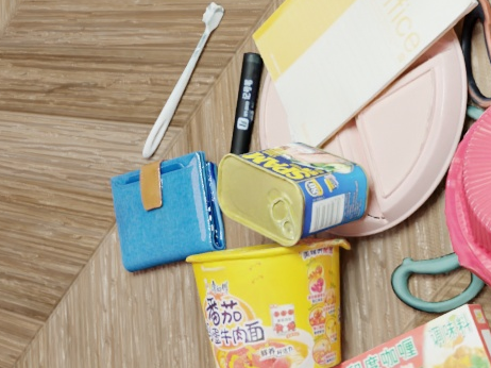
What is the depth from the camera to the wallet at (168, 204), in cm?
100.0
